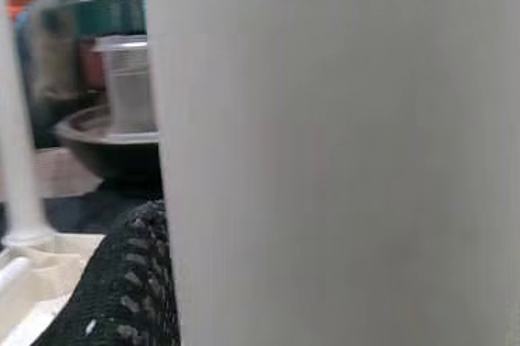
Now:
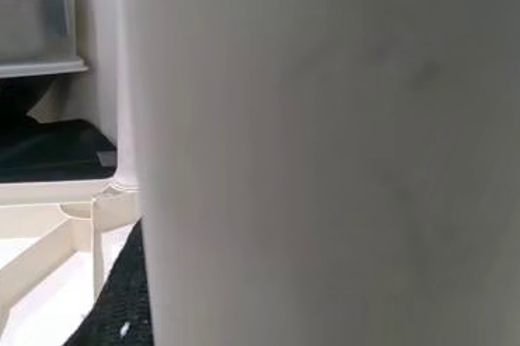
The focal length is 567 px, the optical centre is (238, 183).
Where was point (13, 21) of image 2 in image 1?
hidden
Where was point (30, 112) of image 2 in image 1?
hidden
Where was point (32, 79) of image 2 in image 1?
hidden
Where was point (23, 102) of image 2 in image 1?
hidden
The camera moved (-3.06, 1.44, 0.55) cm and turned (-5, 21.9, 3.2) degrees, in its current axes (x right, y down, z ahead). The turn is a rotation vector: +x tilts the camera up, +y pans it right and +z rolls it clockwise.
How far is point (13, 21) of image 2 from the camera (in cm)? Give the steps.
In image 1: hidden, so can't triangulate
Depth by eye ≈ 73.7 cm
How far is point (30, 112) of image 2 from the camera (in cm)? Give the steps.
In image 1: hidden, so can't triangulate
Depth by eye ≈ 83.0 cm
